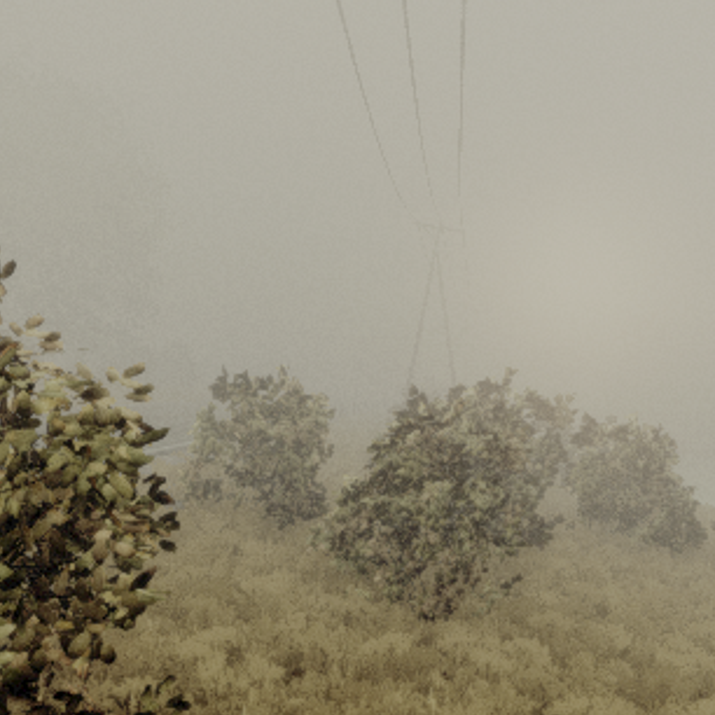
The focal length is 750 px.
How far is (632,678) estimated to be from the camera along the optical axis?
323 inches

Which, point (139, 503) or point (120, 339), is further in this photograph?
point (120, 339)

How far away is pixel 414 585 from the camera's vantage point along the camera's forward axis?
1147 cm

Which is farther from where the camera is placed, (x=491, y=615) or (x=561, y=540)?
(x=561, y=540)

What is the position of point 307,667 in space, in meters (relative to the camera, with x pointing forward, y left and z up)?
(7.83, 0.53, -3.41)

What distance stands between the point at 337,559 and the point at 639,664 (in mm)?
4497

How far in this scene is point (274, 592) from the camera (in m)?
9.76

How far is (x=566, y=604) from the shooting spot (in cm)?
1121

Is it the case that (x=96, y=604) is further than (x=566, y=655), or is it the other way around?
(x=566, y=655)

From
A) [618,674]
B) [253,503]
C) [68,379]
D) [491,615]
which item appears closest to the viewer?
[68,379]

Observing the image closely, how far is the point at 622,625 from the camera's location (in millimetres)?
9486

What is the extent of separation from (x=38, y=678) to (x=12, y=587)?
1245 millimetres

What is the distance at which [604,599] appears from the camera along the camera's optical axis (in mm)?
11492

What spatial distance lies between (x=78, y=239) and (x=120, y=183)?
5.42 m

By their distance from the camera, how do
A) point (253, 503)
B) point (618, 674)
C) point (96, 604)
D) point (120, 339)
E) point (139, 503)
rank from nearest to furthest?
point (96, 604) < point (139, 503) < point (618, 674) < point (253, 503) < point (120, 339)

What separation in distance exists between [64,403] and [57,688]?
3.92m

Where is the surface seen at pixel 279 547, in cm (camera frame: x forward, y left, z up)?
(1270, 133, -337)

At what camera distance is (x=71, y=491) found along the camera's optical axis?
4077 mm

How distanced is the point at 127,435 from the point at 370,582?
781cm

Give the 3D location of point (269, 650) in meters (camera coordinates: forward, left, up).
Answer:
(8.12, 0.97, -3.33)

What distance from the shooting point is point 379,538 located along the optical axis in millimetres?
10550

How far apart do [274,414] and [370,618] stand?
5885 mm
